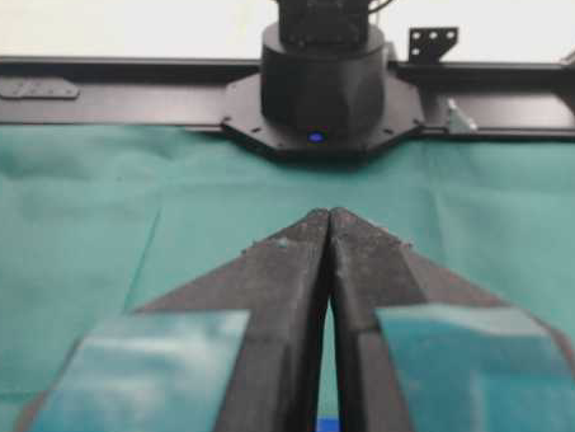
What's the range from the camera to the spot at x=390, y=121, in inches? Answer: 31.5
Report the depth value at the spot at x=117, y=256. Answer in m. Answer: 0.137
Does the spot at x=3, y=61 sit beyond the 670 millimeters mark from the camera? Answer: yes
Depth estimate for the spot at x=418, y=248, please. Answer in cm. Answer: 65.4
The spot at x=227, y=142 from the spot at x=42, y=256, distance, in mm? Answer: 232
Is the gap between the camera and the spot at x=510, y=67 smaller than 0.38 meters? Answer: no
